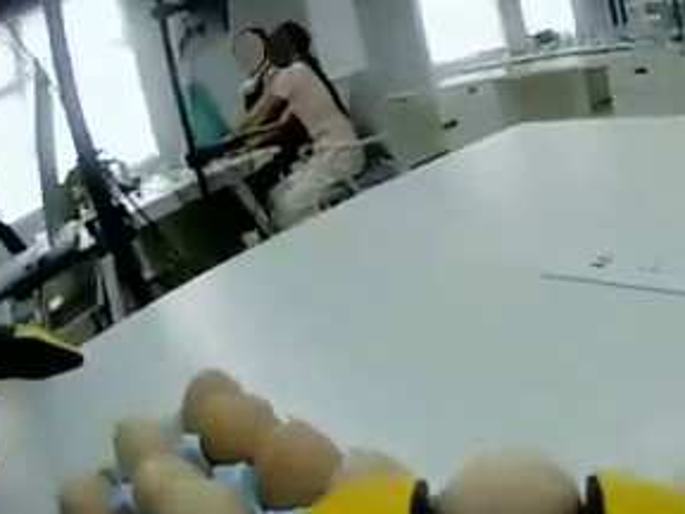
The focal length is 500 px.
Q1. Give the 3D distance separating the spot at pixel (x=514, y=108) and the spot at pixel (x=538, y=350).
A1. about 3.02 metres

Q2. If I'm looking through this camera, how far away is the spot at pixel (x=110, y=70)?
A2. about 3.90 metres

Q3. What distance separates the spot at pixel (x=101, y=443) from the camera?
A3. about 0.34 metres

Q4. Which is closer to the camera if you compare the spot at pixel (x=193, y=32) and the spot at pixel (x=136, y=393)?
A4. the spot at pixel (x=136, y=393)

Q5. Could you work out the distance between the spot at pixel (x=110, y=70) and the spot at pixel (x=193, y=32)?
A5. about 2.83 metres

